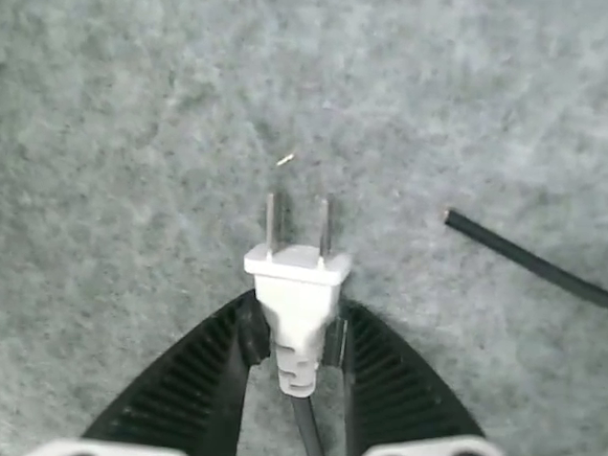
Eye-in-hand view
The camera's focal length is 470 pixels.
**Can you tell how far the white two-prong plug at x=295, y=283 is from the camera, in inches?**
4.3 inches.

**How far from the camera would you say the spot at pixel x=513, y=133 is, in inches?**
3.8 inches.

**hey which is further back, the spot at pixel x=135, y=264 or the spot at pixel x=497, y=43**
The spot at pixel x=135, y=264.

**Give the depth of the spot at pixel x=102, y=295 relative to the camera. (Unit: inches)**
5.5 inches.

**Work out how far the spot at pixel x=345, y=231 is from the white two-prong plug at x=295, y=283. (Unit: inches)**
0.7 inches.

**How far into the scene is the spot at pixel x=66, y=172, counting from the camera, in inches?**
4.9 inches.

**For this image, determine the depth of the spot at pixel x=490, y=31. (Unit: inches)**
3.6 inches.

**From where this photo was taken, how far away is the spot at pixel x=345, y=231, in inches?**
4.5 inches.

